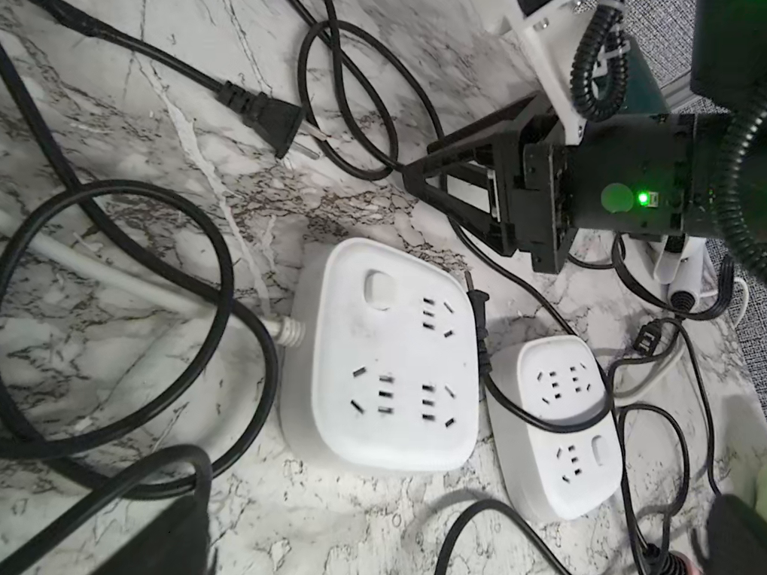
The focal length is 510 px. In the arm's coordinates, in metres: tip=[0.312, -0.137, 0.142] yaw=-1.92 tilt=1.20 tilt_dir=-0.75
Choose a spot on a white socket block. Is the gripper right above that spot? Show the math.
White socket block: pixel (379, 372)
Going straight down, the gripper lands at: (182, 542)
Error right in the picture ~ 0.056 m
Error up in the picture ~ 0.061 m
Picture right, in the arm's axes = (cos(yaw), sin(yaw)) = (cos(-1.92), sin(-1.92)) = (-0.342, -0.940)
Picture up, in the arm's axes = (-sin(yaw), cos(yaw)) = (0.940, -0.342)
Move = error right * picture right + error up * picture up = 0.056 * (-0.342, -0.940) + 0.061 * (0.940, -0.342) = (0.038, -0.074) m
Goal = tip + move = (0.312, -0.137) + (0.038, -0.074) = (0.350, -0.211) m
Distance to move = sqrt(0.038**2 + (-0.074)**2) = 0.083 m
Lined up (within 0.02 m)? 0.083 >= 0.02, so no
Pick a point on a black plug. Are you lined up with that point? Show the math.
Black plug: pixel (269, 116)
Going straight down, the gripper lands at: (182, 542)
Error right in the picture ~ -0.010 m, ignoring height (the point only appears right of the landing spot because of the viewpoint)
Error up in the picture ~ 0.168 m
Picture right, in the arm's axes = (cos(yaw), sin(yaw)) = (cos(-1.92), sin(-1.92)) = (-0.342, -0.940)
Picture up, in the arm's axes = (-sin(yaw), cos(yaw)) = (0.940, -0.342)
Move = error right * picture right + error up * picture up = -0.010 * (-0.342, -0.940) + 0.168 * (0.940, -0.342) = (0.161, -0.048) m
Goal = tip + move = (0.312, -0.137) + (0.161, -0.048) = (0.473, -0.185) m
Distance to move = sqrt(0.161**2 + (-0.048)**2) = 0.168 m
Lined up (within 0.02 m)? 0.168 >= 0.02, so no
